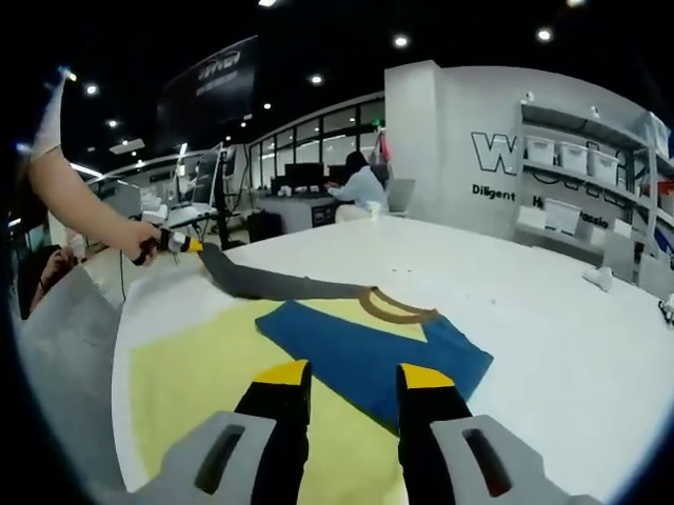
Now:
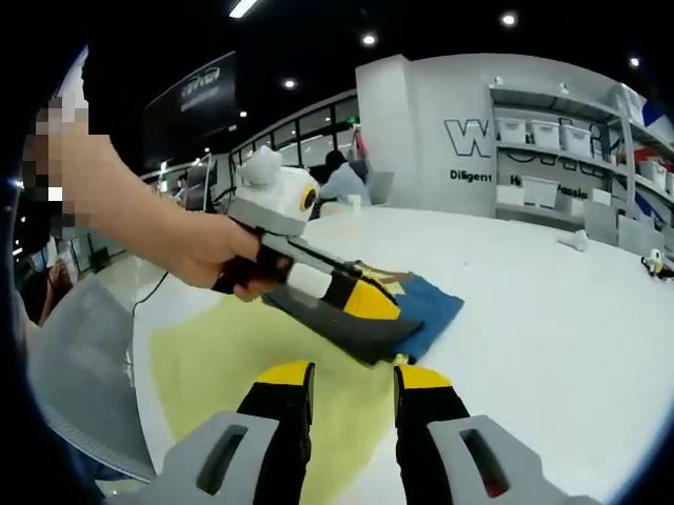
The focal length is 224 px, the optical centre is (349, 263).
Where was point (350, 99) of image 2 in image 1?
[376, 101]
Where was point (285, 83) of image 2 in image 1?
[312, 78]
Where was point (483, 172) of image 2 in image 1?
[506, 189]
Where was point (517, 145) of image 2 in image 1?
[544, 166]
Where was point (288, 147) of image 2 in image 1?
[309, 144]
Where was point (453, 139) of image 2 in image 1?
[479, 152]
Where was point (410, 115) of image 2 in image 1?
[437, 123]
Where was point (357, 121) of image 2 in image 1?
[382, 124]
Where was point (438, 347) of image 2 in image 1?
hidden
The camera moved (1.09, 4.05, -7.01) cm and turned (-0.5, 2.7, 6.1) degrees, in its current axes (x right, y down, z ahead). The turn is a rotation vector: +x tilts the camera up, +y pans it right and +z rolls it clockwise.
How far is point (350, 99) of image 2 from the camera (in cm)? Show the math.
In image 1: (376, 101)
Lens distortion: too large to triangulate
Depth ≈ 311.6 cm
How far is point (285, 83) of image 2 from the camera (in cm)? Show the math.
In image 1: (312, 78)
Lens distortion: too large to triangulate
Depth ≈ 237.2 cm
